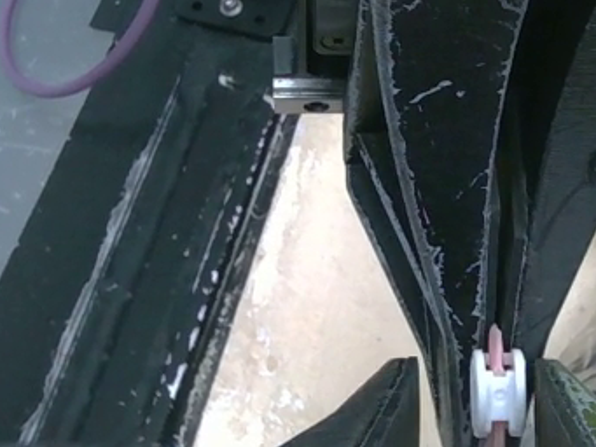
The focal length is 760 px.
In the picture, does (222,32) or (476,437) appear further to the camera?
(222,32)

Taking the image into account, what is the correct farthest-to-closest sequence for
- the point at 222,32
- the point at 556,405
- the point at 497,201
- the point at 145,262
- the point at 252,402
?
the point at 222,32 → the point at 145,262 → the point at 252,402 → the point at 497,201 → the point at 556,405

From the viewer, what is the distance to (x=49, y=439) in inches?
16.71

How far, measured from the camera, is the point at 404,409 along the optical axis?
0.371ft

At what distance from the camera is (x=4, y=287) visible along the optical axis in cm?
45.4

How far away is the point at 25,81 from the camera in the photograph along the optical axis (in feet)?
1.573

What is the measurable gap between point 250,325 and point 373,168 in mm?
278

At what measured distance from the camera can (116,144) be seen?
473 millimetres

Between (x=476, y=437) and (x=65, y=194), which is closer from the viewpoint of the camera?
(x=476, y=437)

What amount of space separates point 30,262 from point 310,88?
0.319 m

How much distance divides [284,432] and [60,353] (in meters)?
0.123

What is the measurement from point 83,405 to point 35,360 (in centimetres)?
3.5

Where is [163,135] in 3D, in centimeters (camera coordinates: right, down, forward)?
(-7.5, -5.2, 47.3)

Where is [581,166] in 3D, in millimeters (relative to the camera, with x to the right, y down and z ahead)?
(48, -10, 124)

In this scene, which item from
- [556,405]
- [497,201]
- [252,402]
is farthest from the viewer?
[252,402]

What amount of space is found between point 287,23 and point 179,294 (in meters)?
0.178

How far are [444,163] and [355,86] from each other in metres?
0.033

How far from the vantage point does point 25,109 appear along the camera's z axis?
490mm

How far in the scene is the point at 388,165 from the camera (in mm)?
162

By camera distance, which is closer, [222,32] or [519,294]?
[519,294]

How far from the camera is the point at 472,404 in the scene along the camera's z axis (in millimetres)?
145

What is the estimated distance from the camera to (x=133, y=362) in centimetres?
43.2

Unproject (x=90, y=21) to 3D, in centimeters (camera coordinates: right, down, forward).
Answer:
(-12.4, -12.5, 50.6)
